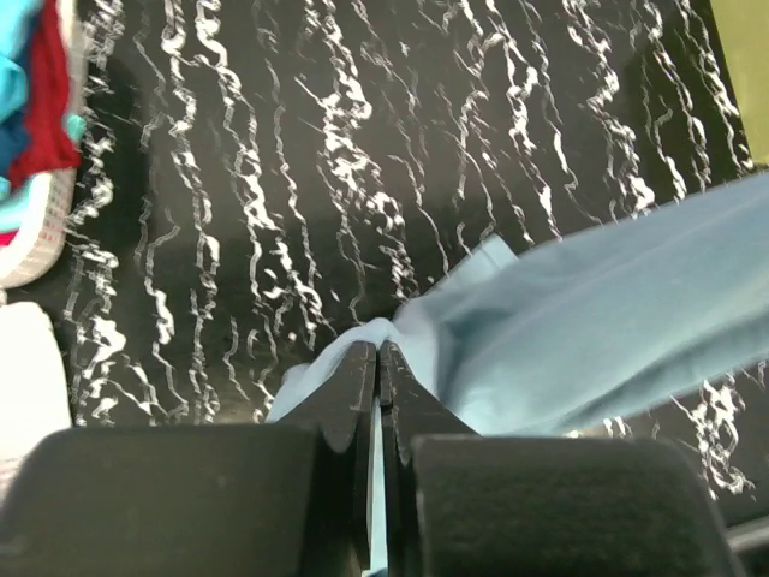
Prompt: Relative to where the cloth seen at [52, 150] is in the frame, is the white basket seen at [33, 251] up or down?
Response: Down

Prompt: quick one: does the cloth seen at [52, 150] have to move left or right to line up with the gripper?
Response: Right

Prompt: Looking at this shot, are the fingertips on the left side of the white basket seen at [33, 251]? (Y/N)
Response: N

